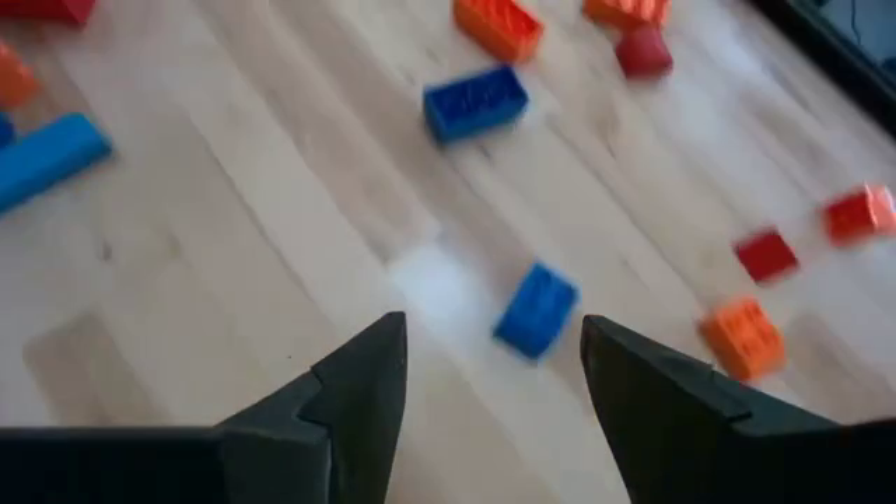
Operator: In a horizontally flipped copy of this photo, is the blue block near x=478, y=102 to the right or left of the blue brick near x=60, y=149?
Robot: Left.
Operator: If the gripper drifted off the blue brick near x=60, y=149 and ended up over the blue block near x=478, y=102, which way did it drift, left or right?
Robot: Right.
